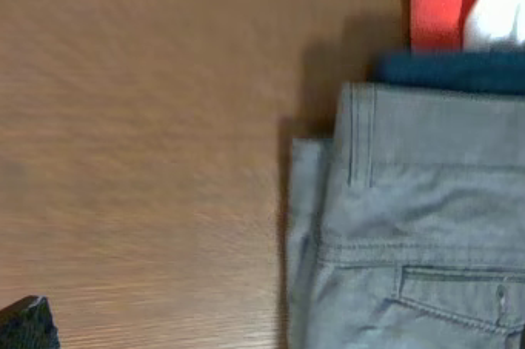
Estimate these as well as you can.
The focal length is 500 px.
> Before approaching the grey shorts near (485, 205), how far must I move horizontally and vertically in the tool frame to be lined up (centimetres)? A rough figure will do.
right 10 cm, then down 7 cm
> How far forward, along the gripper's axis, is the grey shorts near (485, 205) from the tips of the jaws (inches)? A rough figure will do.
around 6 in
